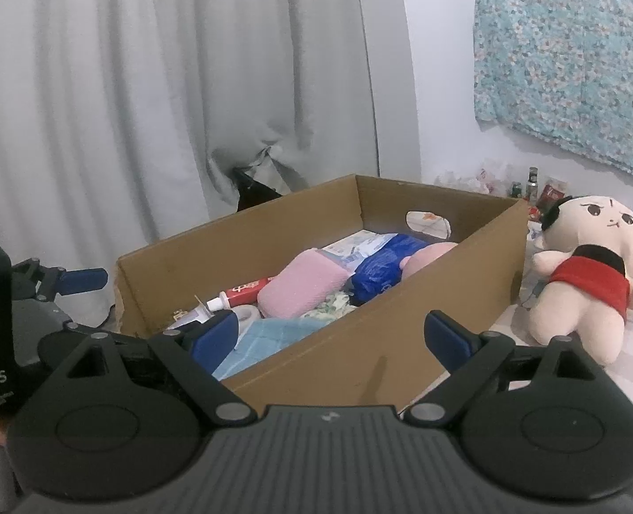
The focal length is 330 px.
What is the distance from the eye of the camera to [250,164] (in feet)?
4.792

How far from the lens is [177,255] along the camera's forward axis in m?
0.382

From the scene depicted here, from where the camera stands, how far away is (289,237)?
47.0cm

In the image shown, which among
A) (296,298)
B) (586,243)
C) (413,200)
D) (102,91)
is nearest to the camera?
(586,243)

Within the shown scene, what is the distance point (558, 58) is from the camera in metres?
1.018

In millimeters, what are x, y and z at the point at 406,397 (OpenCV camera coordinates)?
(75, 119, 257)

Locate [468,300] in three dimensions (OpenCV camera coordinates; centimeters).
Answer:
(13.4, 3.9, 27.2)

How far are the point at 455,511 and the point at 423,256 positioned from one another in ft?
1.056

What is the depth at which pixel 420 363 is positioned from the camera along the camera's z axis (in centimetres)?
25.4

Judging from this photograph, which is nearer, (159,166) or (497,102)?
(159,166)

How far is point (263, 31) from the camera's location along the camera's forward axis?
113.2 cm

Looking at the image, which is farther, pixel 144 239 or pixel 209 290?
pixel 144 239

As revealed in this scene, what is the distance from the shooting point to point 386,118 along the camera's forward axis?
4.501 ft

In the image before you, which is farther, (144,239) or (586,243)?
(144,239)

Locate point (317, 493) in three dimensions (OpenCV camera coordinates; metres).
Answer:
(0.000, 0.036, 0.041)

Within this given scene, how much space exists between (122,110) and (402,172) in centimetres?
117.0

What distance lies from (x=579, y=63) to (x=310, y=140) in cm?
134.0

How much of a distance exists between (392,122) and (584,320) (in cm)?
131.0

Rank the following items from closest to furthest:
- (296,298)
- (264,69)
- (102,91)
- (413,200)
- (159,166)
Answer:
(296,298) < (413,200) < (102,91) < (159,166) < (264,69)

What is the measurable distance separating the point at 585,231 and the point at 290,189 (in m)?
1.379

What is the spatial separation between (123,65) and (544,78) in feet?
5.713

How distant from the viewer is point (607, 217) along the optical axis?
261mm

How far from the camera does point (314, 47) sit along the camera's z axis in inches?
47.23
